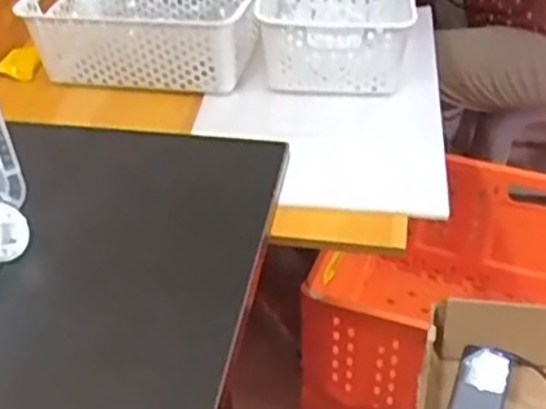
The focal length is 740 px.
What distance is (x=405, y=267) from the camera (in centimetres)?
143.3

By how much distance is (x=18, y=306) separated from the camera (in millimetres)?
409

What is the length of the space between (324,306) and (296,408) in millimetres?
244

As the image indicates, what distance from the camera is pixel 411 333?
996 millimetres

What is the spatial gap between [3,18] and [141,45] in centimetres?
23.9

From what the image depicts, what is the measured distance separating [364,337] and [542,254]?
0.469 meters

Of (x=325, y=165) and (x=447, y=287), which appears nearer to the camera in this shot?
(x=325, y=165)

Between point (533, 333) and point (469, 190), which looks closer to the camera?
point (533, 333)

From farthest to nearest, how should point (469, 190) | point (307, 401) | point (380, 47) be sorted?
point (469, 190) > point (307, 401) > point (380, 47)

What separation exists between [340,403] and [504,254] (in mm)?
441

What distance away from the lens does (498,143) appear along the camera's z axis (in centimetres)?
152.6

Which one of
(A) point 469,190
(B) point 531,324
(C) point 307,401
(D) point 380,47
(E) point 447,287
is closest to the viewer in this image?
(B) point 531,324

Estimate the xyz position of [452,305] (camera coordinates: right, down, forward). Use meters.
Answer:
(0.203, 0.114, 0.830)

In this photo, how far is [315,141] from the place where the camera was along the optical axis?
1.030 metres

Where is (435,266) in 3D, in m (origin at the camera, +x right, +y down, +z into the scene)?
(0.312, 0.119, 1.411)

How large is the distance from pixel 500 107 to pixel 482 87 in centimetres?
6.7

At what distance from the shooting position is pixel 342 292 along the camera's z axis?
1.420 m

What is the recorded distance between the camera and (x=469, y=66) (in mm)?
1303

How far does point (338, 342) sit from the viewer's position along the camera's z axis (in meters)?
1.073

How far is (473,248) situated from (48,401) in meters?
1.101

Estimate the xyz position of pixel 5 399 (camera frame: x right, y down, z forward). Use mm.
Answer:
(-131, 96, 373)

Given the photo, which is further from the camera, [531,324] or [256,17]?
[256,17]

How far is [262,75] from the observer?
100.8 cm
